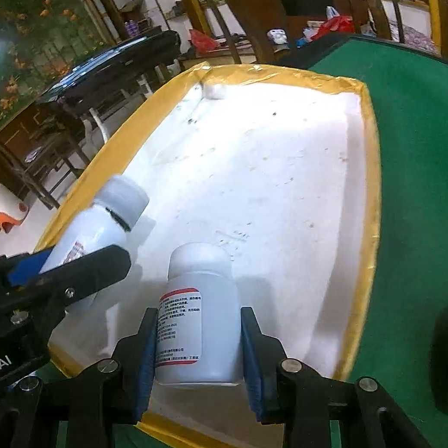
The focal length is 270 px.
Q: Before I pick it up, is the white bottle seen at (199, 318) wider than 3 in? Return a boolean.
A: False
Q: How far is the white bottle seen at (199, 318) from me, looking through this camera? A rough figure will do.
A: 0.10 m.
